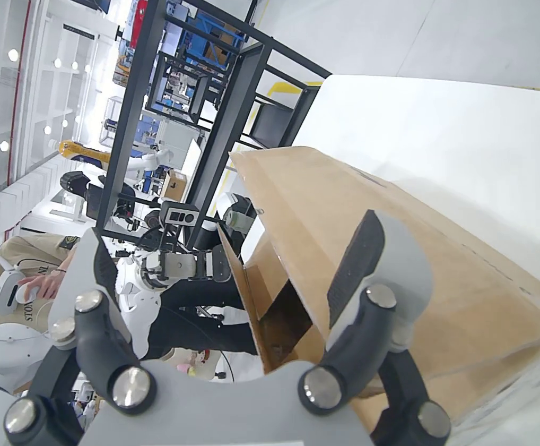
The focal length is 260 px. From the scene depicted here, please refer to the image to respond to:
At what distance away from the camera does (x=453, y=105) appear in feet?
1.206

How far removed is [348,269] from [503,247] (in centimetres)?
30.0

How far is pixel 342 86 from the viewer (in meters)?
0.600

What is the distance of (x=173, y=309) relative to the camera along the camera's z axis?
0.968m

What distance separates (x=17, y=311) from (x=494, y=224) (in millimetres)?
1224

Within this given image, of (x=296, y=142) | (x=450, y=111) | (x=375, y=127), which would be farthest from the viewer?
(x=296, y=142)

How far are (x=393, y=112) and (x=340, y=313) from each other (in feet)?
1.567

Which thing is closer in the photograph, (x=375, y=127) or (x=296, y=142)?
(x=375, y=127)

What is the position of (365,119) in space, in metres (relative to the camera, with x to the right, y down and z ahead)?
(0.193, -0.207, 0.516)

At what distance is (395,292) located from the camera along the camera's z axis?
82 mm

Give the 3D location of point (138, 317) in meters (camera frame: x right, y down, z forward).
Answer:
(-0.284, 0.206, 0.545)

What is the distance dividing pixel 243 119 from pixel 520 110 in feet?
2.104

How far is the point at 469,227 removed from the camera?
327mm

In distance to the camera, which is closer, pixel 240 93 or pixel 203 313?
pixel 240 93

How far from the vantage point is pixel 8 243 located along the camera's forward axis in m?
0.834

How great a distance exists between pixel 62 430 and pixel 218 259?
36.2 centimetres

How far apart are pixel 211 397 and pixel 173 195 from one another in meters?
1.894

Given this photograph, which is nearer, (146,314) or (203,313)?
(146,314)

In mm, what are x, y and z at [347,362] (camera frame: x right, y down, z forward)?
(19, 34, 68)

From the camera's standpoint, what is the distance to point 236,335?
41.85 inches

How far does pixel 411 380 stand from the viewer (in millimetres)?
77

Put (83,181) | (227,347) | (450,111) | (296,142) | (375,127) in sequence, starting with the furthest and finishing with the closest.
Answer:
(83,181) → (227,347) → (296,142) → (375,127) → (450,111)

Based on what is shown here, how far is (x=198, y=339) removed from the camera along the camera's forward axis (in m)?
0.996
